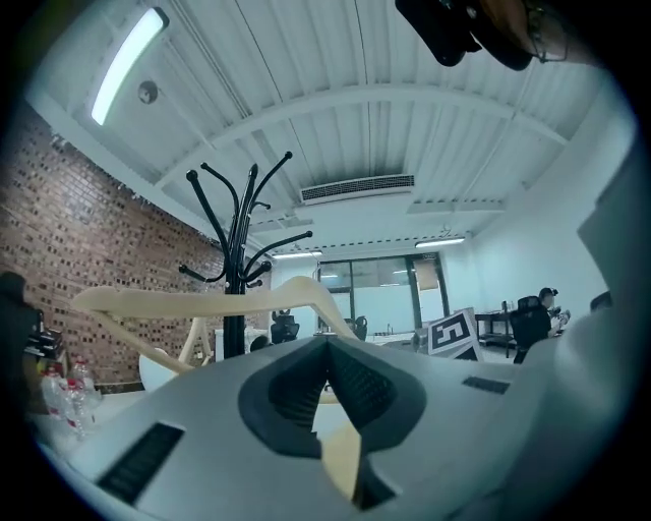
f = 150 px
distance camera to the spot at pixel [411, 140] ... 1.5 m
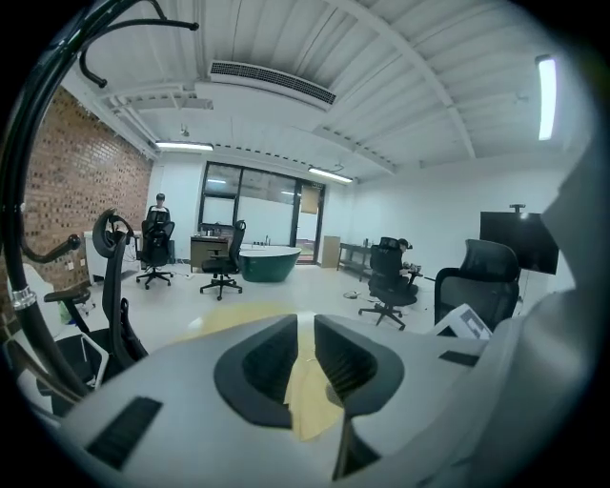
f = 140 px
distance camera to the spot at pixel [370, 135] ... 2.5 m
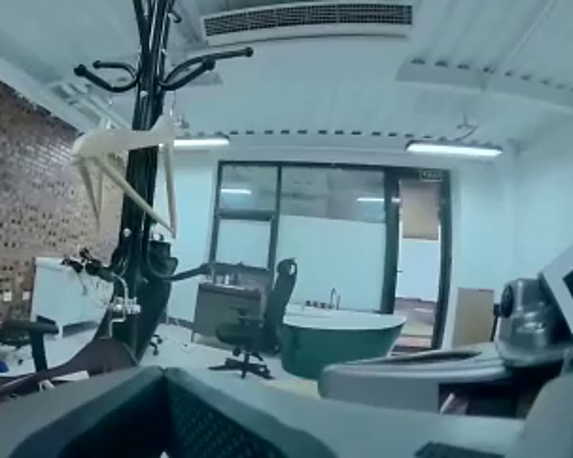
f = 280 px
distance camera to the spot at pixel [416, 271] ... 5.1 m
